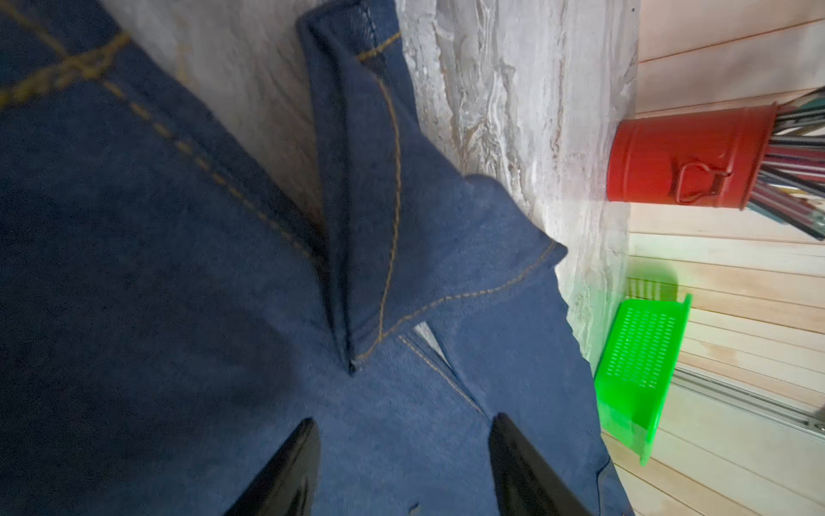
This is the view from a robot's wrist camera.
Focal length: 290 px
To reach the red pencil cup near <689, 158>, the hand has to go right.
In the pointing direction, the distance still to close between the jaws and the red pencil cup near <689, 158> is 9.3 inches.
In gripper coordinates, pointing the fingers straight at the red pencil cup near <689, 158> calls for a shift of 11.3 inches to the right and 1.9 inches up.
